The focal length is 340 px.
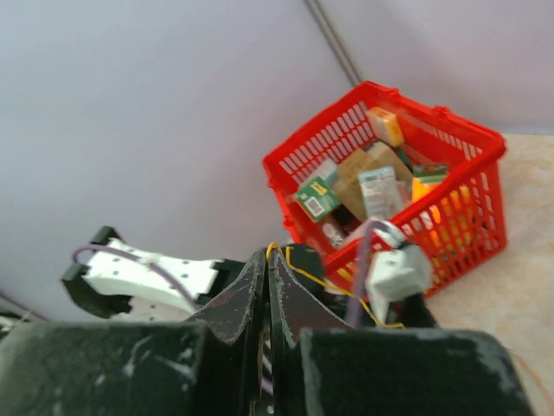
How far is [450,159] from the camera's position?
0.588 m

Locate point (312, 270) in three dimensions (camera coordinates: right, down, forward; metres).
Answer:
(0.032, 0.055, 0.310)

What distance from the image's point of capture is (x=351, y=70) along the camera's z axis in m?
0.967

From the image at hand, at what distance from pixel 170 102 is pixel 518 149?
0.770 m

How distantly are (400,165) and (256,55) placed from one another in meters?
0.452

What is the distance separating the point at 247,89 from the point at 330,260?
0.563 meters

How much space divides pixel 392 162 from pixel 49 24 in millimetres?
731

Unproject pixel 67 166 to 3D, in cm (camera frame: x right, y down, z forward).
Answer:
(-45.5, -9.6, 72.9)

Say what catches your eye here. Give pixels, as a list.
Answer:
- yellow wire (346,292)

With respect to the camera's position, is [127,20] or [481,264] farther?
[127,20]

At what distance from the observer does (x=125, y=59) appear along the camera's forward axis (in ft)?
2.370

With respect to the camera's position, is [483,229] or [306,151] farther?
[306,151]

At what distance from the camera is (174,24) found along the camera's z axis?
74.7 centimetres

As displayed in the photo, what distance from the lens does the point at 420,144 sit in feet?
2.211

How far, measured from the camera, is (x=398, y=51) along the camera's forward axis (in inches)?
32.33

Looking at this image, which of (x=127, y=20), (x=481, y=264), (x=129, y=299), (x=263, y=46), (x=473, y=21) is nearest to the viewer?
(x=129, y=299)

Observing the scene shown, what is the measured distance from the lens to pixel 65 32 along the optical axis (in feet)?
2.187

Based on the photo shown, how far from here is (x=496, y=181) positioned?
0.474 metres
